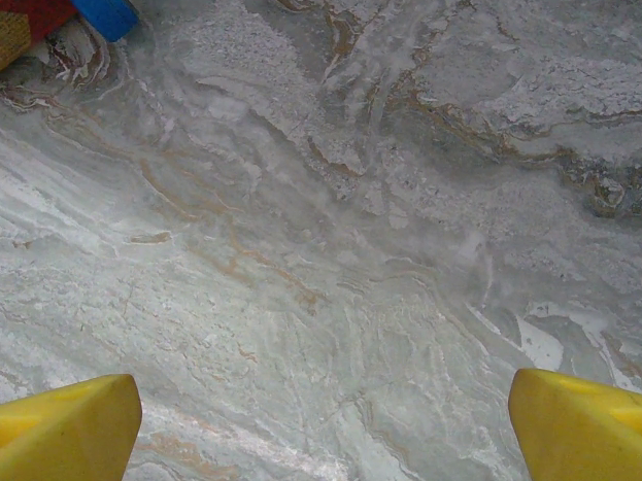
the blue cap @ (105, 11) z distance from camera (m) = 0.22
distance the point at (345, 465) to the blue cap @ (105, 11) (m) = 0.29
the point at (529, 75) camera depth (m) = 0.25
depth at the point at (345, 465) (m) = 0.23
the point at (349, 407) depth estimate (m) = 0.23
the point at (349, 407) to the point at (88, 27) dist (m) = 0.29
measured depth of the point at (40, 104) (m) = 0.25
